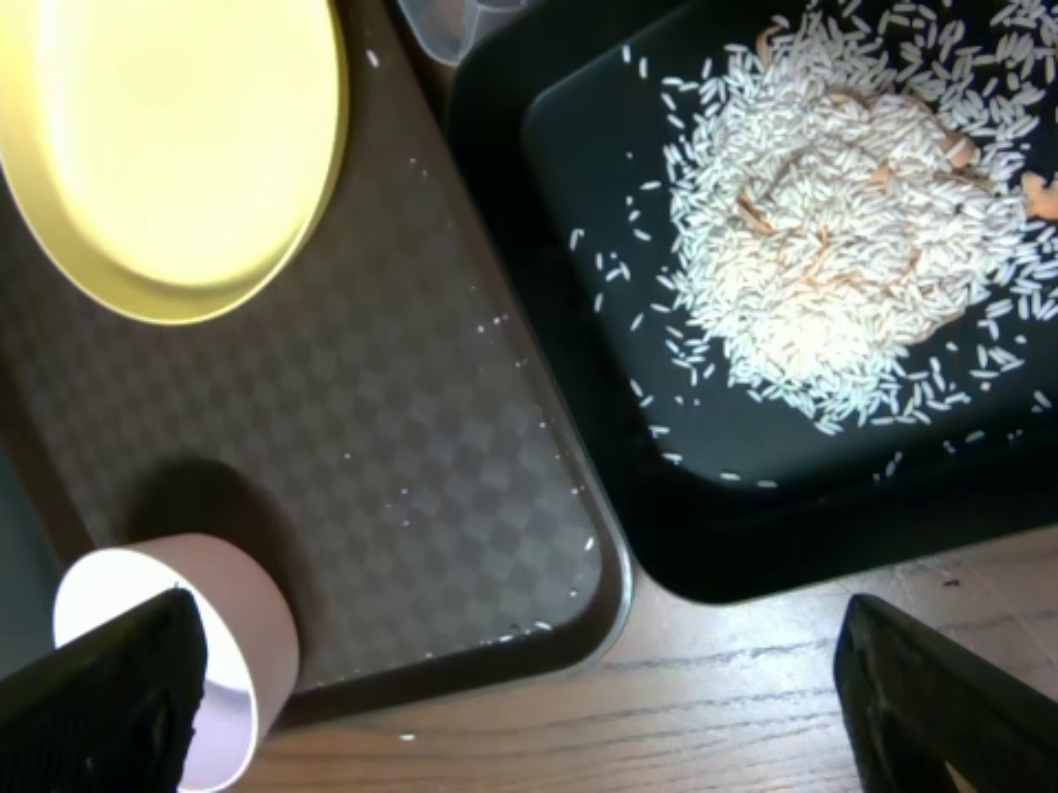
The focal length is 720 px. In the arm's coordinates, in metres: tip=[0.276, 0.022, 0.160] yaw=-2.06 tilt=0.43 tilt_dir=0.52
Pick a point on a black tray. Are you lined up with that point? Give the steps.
Black tray: at (554, 109)
Where the gripper would land: (689, 401)
Gap right in the image ≈ -0.051 m
Gap up in the image ≈ 0.100 m
Image right, in the arm's axes = (cos(yaw), sin(yaw)) = (cos(-2.06), sin(-2.06)) = (-0.470, -0.883)
Image up, in the arm's axes = (-sin(yaw), cos(yaw)) = (0.883, -0.470)
Move = gap right × image right + gap up × image up = -0.051 × (-0.470, -0.883) + 0.100 × (0.883, -0.470) = (0.112, -0.002) m
Target = tip + move = (0.276, 0.022) + (0.112, -0.002) = (0.388, 0.020) m
Length of the move = √(0.112² + (-0.002)²) = 0.112 m
Lined up (within 0.02 m)? 0.112 ≥ 0.02, so no
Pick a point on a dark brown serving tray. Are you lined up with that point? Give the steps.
Dark brown serving tray: at (333, 428)
Where the gripper would land: (689, 401)
Gap right in the image ≈ -0.149 m
Gap up in the image ≈ -0.025 m
Image right, in the arm's axes = (cos(yaw), sin(yaw)) = (cos(-2.06), sin(-2.06)) = (-0.470, -0.883)
Image up, in the arm's axes = (-sin(yaw), cos(yaw)) = (0.883, -0.470)
Move = gap right × image right + gap up × image up = -0.149 × (-0.470, -0.883) + (-0.025) × (0.883, -0.470) = (0.048, 0.143) m
Target = tip + move = (0.276, 0.022) + (0.048, 0.143) = (0.324, 0.165) m
Length of the move = √(0.048² + 0.143²) = 0.151 m
Lined up (within 0.02 m)? 0.151 ≥ 0.02, so no
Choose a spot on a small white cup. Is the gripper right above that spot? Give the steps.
Small white cup: at (117, 576)
Where the gripper would land: (689, 401)
Gap right in the image ≈ -0.237 m
Gap up in the image ≈ -0.091 m
Image right, in the arm's axes = (cos(yaw), sin(yaw)) = (cos(-2.06), sin(-2.06)) = (-0.470, -0.883)
Image up, in the arm's axes = (-sin(yaw), cos(yaw)) = (0.883, -0.470)
Move = gap right × image right + gap up × image up = -0.237 × (-0.470, -0.883) + (-0.091) × (0.883, -0.470) = (0.031, 0.252) m
Target = tip + move = (0.276, 0.022) + (0.031, 0.252) = (0.307, 0.274) m
Length of the move = √(0.031² + 0.252²) = 0.254 m
Lined up (within 0.02 m)? 0.254 ≥ 0.02, so no
